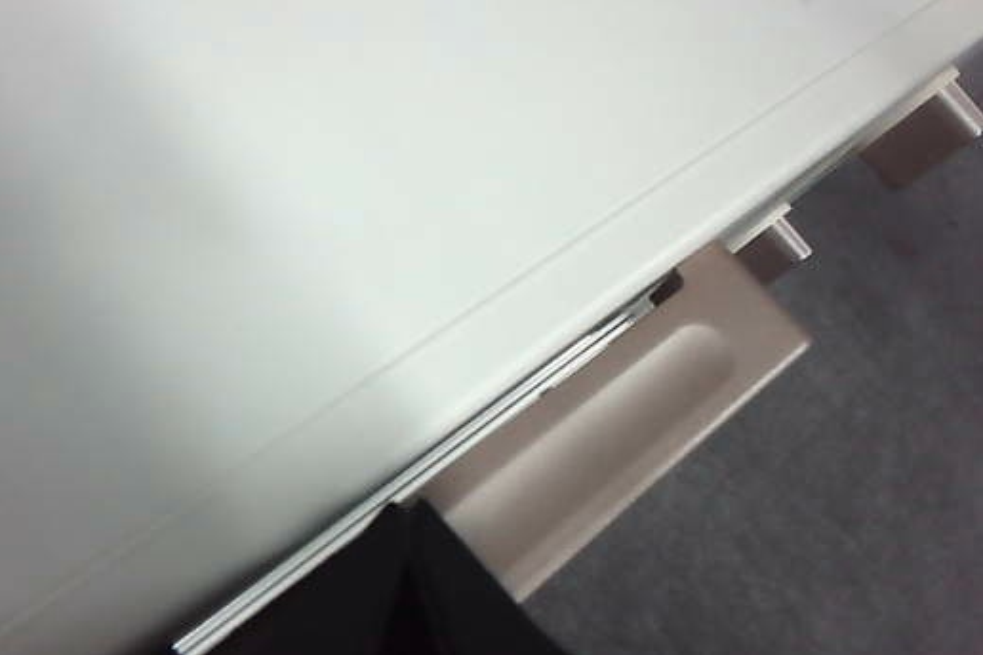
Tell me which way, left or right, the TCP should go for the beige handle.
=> Going by the photo, right.
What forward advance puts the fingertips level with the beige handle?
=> Roughly 0.8 inches.
